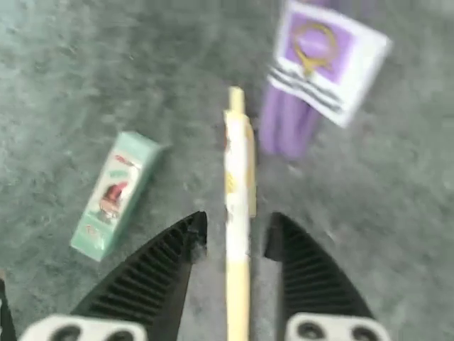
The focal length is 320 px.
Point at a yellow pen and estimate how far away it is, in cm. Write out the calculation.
Position in the image: (237, 163)
Endpoints: (227, 213), (255, 213)
Size in the image = 255 - 227 = 28 px
Actual size ~ 1.4 cm
Depth = focal length * actual size / size in the image = 320 * 1.4 / 28 = 16.0 cm
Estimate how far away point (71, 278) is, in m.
0.167
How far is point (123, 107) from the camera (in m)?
0.157
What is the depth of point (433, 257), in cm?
15.6
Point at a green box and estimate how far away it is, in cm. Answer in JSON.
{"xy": [114, 193], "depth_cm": 15.1}
